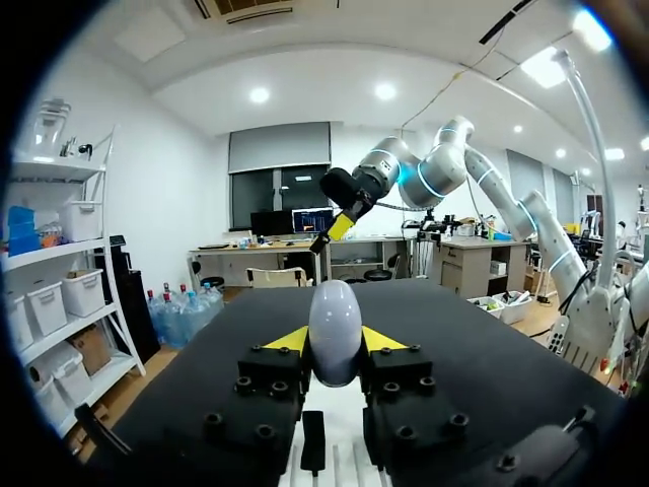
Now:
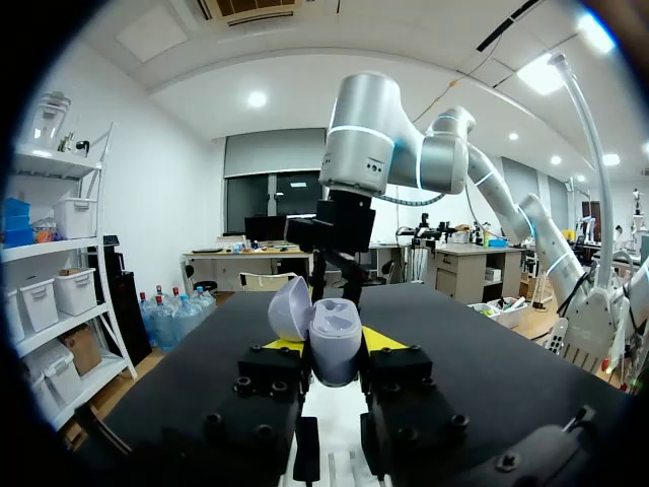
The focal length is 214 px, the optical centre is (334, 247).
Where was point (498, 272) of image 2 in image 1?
[503, 265]
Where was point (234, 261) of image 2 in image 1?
[241, 256]
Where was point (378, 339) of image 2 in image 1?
moved
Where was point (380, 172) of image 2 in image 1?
moved
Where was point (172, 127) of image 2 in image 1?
[175, 125]
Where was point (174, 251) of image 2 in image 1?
[181, 248]
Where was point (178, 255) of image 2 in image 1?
[185, 252]
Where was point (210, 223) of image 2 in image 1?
[216, 219]
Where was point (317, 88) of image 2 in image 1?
[320, 83]
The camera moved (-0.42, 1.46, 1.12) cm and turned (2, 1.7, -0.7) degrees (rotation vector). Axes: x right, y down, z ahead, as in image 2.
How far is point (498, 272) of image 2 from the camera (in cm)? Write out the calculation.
Match in image 1: (503, 265)
Lens distortion: too large to triangulate
Depth by eye ≈ 164.9 cm
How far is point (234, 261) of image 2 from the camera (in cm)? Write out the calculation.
Match in image 1: (241, 256)
Lens distortion: too large to triangulate
Depth by eye ≈ 282.5 cm
